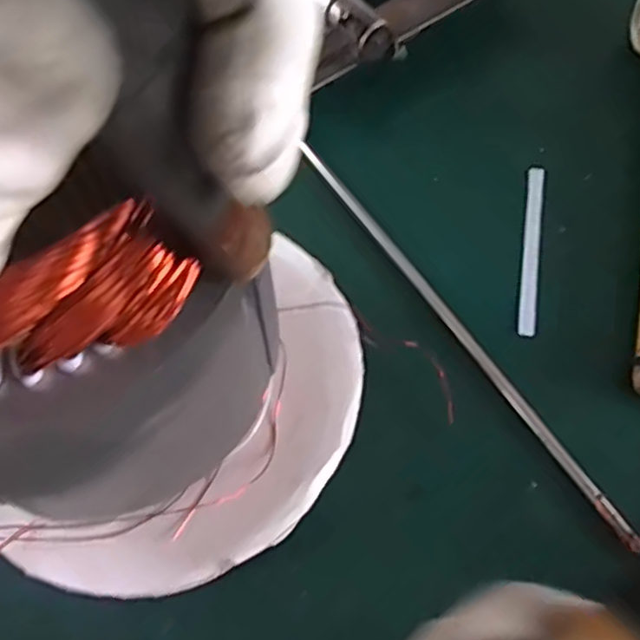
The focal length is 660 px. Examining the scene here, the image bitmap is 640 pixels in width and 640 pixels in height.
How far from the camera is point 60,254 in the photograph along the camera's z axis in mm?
164

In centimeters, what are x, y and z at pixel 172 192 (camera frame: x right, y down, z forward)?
(-2.9, -2.5, 13.1)

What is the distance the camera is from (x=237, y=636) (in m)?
0.283

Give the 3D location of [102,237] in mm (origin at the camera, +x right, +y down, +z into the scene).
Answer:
(-55, -21, 169)

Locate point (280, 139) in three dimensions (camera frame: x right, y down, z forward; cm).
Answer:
(-0.7, -3.0, 11.3)

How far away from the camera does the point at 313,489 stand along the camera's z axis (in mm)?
295

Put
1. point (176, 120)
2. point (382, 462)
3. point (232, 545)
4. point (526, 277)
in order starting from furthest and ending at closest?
point (526, 277), point (382, 462), point (232, 545), point (176, 120)

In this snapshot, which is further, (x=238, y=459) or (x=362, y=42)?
(x=362, y=42)

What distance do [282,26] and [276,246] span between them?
0.249 metres

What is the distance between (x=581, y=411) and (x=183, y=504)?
194 millimetres

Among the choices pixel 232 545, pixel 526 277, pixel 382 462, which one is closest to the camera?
pixel 232 545

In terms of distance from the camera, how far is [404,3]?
16.38 inches

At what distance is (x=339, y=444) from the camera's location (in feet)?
0.996

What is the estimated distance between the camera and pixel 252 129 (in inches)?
4.23

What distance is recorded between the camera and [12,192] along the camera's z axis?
0.089m

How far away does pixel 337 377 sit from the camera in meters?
0.319

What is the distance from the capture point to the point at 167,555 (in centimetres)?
28.6

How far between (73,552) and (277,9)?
265 mm

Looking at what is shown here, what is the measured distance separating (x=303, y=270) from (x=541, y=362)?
131 millimetres

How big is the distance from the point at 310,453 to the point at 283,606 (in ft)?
0.222

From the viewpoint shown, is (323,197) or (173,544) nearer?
(173,544)

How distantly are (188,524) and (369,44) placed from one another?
0.279 m

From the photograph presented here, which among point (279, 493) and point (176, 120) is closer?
point (176, 120)
